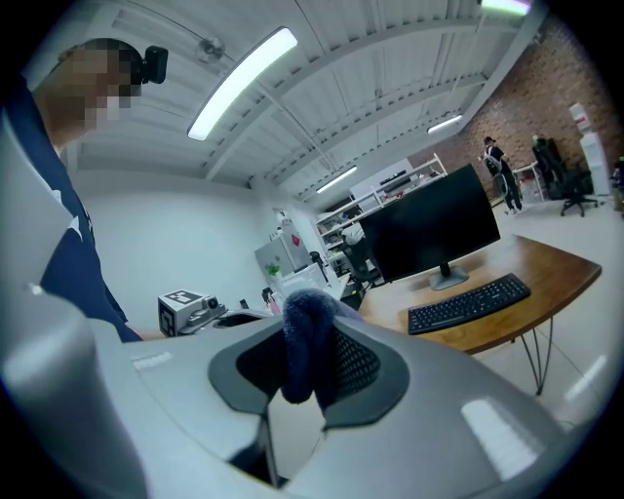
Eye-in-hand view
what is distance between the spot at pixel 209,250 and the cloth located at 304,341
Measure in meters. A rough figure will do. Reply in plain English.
1.9 m or so.
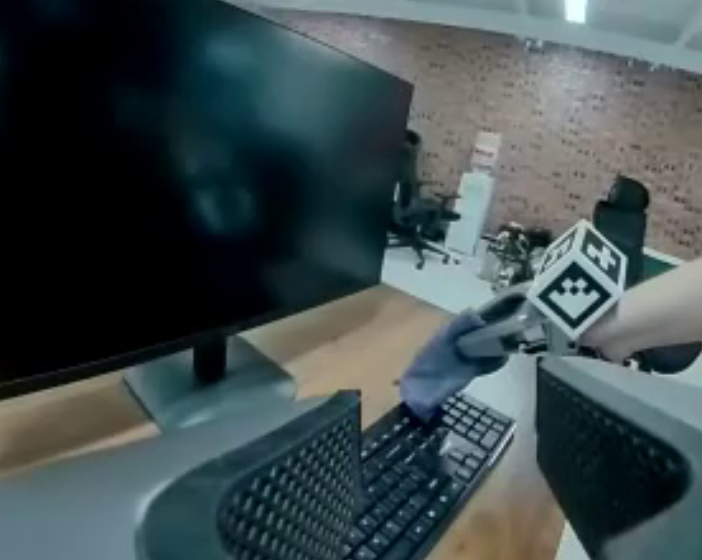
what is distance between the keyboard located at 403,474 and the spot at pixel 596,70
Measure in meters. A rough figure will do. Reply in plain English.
4.3 m or so.
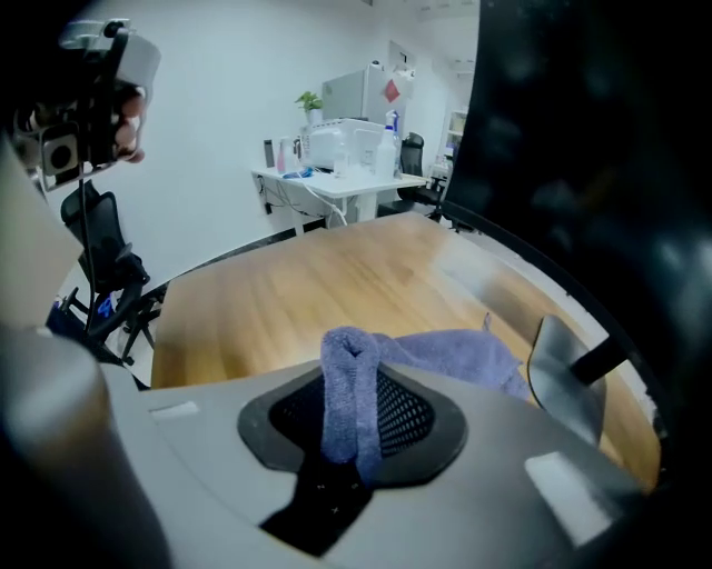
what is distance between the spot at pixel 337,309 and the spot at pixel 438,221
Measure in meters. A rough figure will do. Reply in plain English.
1.5 m or so.
